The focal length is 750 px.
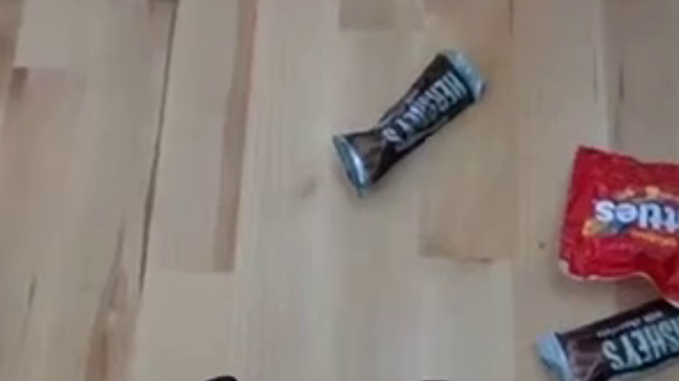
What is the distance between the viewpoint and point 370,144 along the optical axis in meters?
0.36

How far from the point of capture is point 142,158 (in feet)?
1.25

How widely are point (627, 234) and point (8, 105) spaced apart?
0.32 meters

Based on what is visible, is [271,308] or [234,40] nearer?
[271,308]

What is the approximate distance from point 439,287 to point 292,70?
5.36 inches

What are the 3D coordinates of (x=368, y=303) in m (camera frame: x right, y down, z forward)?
(0.013, 0.053, 0.350)

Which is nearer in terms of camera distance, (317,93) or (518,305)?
(518,305)

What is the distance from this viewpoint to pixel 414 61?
1.308 feet

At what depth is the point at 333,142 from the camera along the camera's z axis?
364 millimetres

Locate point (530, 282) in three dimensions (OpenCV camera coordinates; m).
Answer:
(0.087, 0.043, 0.354)

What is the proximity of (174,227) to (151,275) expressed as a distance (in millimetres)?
27

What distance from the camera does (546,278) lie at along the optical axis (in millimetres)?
355

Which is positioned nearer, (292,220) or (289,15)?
(292,220)

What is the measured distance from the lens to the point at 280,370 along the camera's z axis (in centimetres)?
33.8

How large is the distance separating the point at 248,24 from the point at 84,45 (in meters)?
0.09

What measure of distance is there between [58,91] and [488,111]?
0.22 m

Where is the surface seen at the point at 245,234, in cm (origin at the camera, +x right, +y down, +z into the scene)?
(-4.6, 2.2, 36.4)

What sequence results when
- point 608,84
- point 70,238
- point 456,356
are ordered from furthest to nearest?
point 608,84, point 70,238, point 456,356

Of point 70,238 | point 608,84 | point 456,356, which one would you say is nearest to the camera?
point 456,356

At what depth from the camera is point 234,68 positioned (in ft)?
1.31

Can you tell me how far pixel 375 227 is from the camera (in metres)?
0.36

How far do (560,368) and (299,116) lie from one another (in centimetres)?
17.4

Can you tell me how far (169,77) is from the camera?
39.7 centimetres
